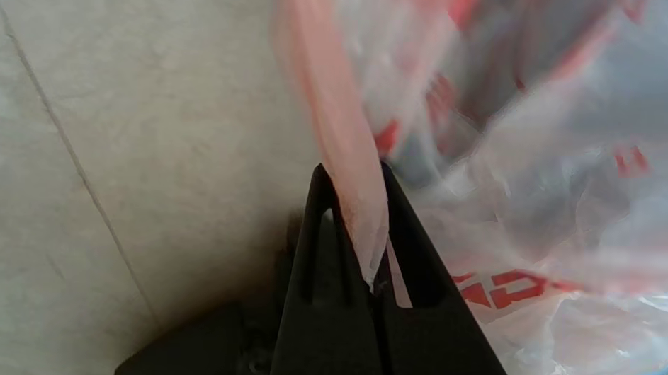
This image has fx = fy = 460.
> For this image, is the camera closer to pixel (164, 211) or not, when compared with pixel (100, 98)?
no
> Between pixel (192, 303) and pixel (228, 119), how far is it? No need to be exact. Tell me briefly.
Somewhere around 23 cm.
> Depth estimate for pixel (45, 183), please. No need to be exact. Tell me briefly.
Pixel (45, 183) sits about 40 cm away.
